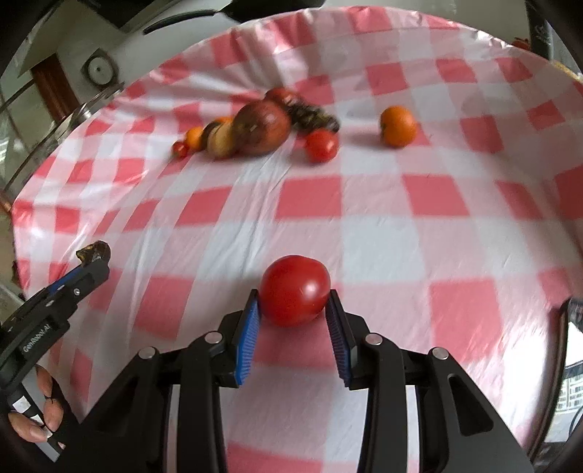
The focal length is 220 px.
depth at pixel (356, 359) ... 6.7 cm
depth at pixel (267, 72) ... 26.7 cm
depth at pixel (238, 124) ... 22.6 cm
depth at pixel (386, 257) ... 14.4 cm
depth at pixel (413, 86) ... 22.4 cm
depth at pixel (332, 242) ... 16.1 cm
